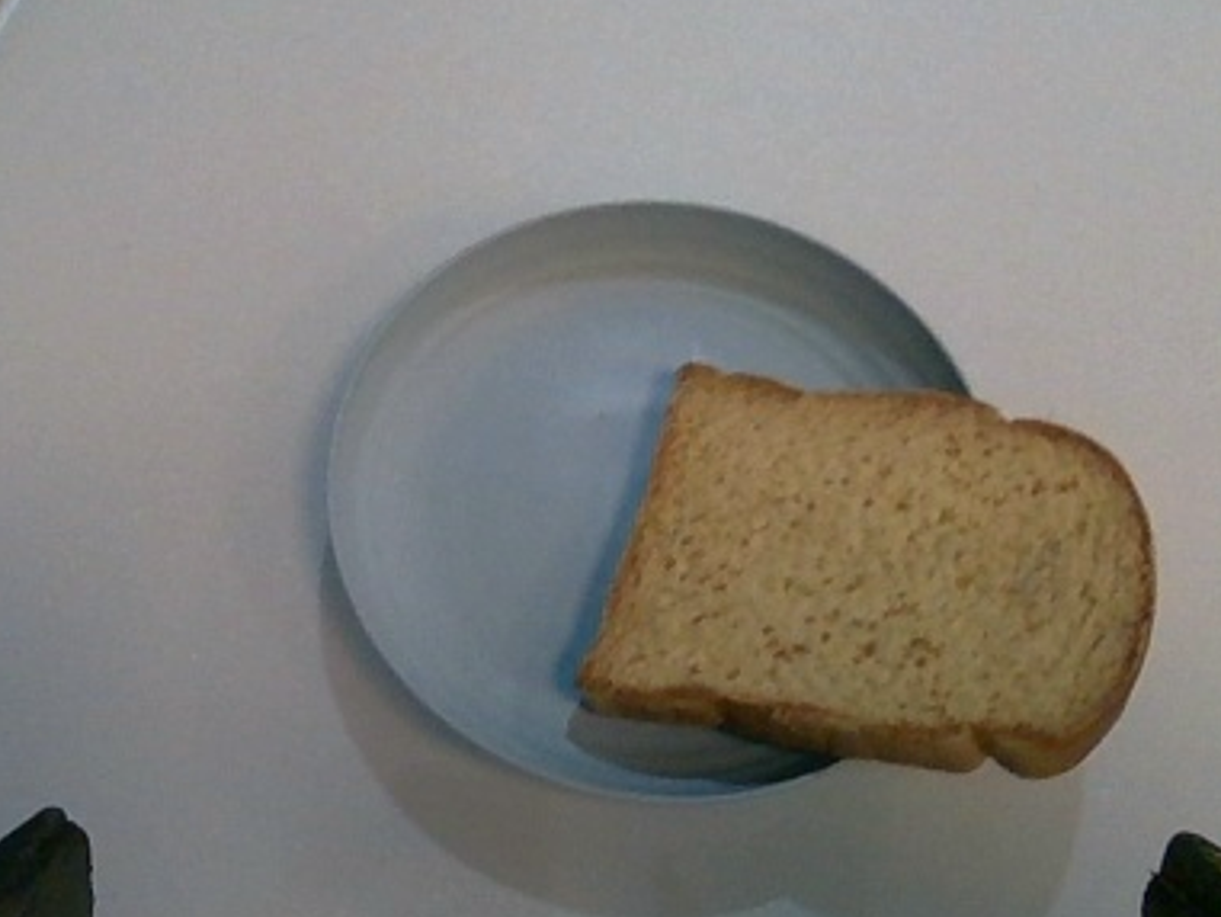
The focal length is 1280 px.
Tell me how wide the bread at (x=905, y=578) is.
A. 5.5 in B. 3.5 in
A
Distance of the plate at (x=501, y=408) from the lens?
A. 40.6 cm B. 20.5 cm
A
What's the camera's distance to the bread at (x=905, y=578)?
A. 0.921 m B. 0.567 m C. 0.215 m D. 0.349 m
D
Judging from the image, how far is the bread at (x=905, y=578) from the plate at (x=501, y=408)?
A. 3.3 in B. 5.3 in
B
